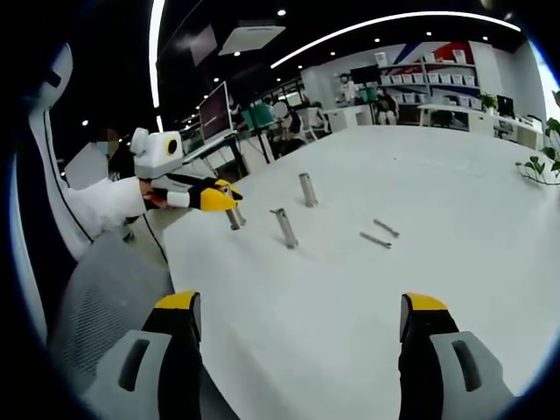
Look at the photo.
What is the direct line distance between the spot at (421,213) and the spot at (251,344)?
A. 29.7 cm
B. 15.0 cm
A
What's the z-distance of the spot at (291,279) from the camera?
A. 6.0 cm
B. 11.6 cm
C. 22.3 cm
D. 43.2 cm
C
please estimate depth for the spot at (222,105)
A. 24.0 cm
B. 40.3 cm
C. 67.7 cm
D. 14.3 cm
C
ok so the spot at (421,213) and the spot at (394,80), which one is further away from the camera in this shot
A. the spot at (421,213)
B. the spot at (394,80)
B
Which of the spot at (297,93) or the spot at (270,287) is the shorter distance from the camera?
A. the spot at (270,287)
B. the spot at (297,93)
A
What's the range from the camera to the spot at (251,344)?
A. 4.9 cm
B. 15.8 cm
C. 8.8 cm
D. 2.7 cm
B
